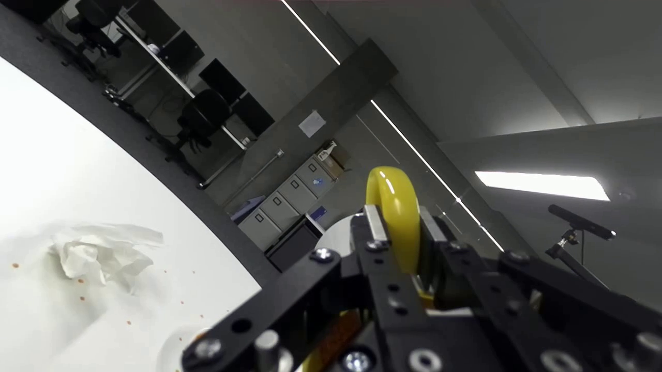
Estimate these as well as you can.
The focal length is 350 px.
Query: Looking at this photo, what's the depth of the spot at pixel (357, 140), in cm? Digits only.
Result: 485.0
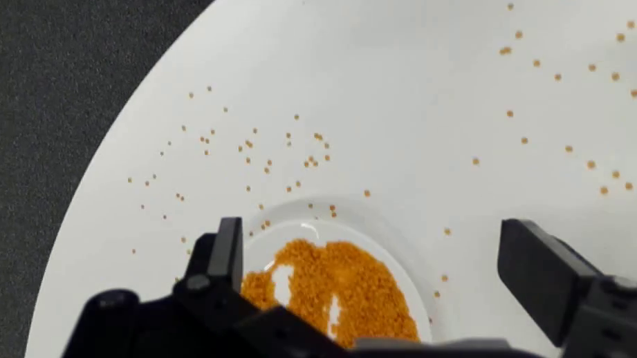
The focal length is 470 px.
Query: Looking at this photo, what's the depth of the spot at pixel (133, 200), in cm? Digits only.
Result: 48.2
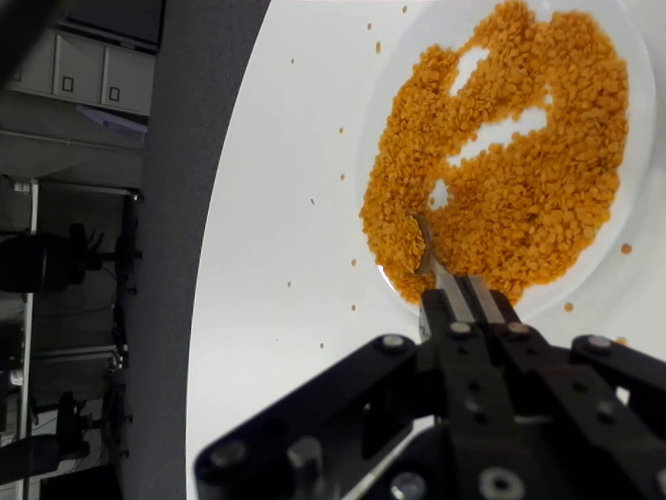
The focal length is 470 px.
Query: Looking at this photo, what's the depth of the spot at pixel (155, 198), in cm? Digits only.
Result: 369.6
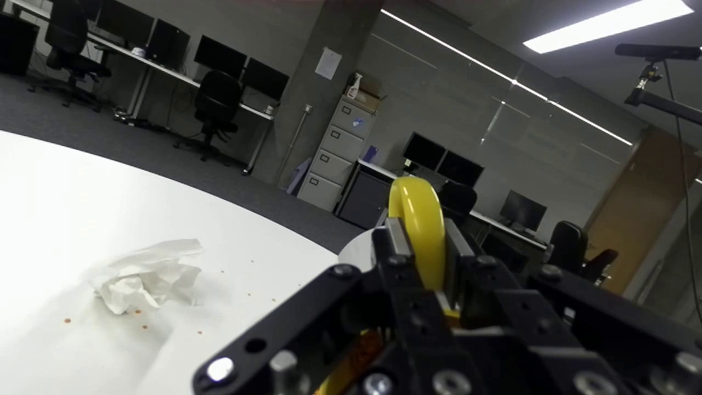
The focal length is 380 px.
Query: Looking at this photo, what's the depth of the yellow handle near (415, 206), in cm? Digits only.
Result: 15.7
